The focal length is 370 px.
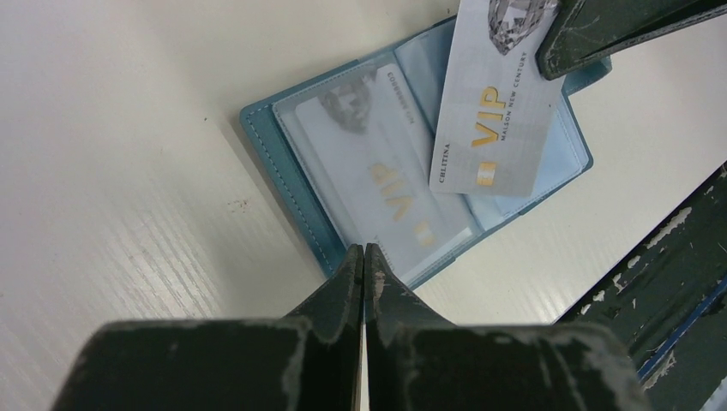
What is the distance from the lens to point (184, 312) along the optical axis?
5.67 inches

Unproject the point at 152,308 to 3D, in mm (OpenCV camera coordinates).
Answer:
(-83, 39, 140)

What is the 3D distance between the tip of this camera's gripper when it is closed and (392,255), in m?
0.023

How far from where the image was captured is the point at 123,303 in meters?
0.137

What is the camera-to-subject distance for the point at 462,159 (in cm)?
16.9

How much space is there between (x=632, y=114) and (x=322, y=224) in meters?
0.201

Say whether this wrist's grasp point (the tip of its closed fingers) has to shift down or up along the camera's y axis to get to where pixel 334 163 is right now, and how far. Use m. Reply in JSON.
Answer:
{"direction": "up", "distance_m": 0.036}

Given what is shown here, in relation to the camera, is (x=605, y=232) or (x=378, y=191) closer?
(x=378, y=191)

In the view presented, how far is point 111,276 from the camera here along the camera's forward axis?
136 mm

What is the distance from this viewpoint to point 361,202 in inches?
6.32

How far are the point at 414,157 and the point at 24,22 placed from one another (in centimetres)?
15.1

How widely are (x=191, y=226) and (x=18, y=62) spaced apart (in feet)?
0.261

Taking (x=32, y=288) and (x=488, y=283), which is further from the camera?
(x=488, y=283)

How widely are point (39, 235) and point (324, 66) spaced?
125mm

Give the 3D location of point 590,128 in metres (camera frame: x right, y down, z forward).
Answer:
(0.127, -0.045, 0.211)

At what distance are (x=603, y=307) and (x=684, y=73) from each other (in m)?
0.162

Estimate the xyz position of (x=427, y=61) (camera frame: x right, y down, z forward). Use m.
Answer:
(0.026, -0.065, 0.164)

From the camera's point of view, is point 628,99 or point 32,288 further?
point 628,99

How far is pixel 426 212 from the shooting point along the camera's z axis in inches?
6.78

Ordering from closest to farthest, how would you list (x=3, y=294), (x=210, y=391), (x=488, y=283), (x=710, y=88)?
(x=210, y=391) < (x=3, y=294) < (x=488, y=283) < (x=710, y=88)

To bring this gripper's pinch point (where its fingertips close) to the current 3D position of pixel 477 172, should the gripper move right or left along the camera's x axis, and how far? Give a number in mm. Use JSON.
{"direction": "right", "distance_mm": 52}

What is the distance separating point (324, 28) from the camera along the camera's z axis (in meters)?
0.162

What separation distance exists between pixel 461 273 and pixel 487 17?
0.116 meters

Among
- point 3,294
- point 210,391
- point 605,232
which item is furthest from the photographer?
point 605,232

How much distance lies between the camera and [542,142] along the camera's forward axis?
0.564 feet

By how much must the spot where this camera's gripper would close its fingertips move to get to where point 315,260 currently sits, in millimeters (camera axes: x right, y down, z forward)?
(-21, 5, 11)

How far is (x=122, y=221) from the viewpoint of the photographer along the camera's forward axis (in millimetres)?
137
